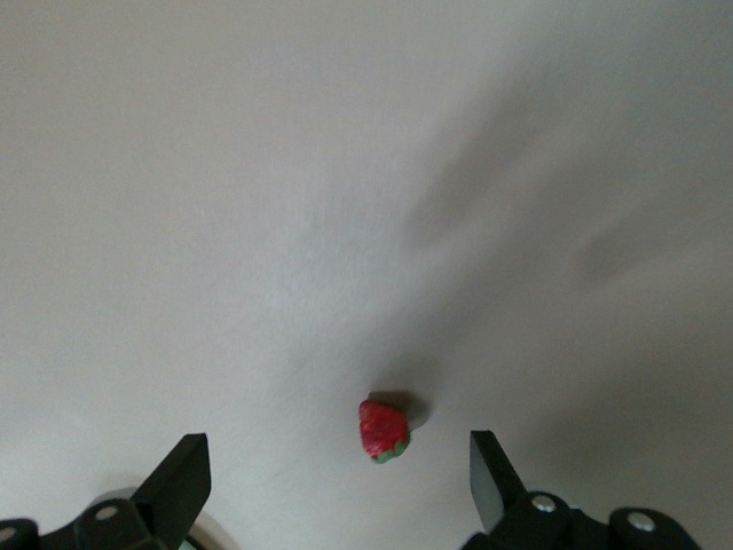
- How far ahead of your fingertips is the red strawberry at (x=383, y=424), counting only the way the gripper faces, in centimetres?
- I'd say 9.6 cm.
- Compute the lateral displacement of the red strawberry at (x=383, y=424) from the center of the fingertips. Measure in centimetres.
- My estimate is 2.0 cm to the right.
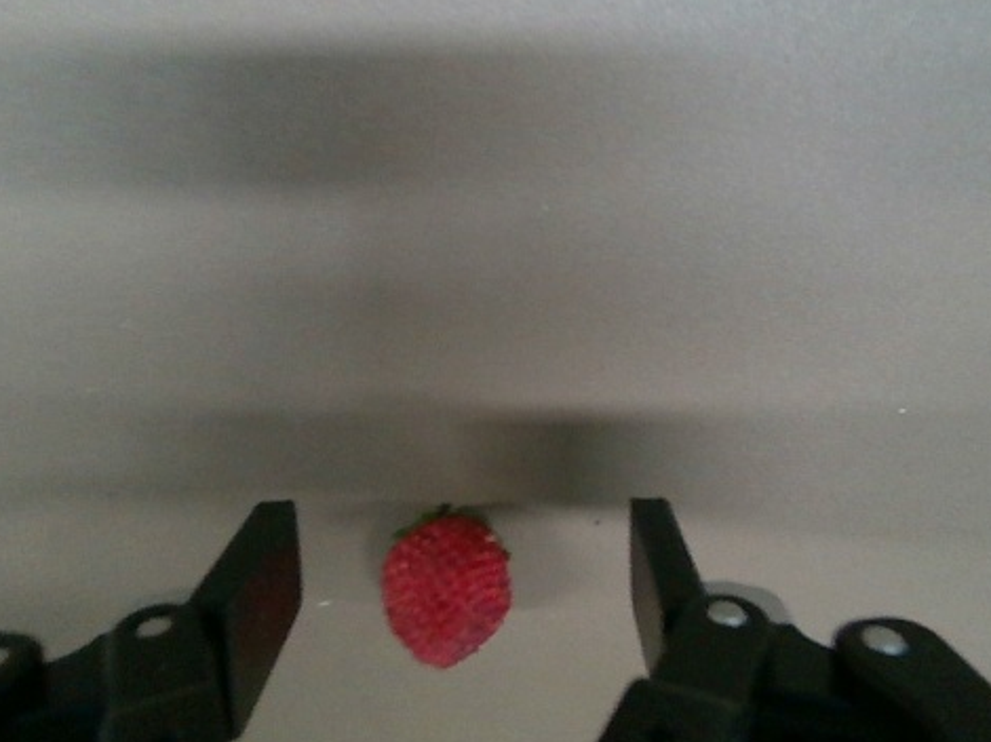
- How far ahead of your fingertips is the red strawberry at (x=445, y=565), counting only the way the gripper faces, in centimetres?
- I'd say 2.4 cm.
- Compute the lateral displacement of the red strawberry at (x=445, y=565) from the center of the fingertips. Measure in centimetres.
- My estimate is 0.6 cm to the left.
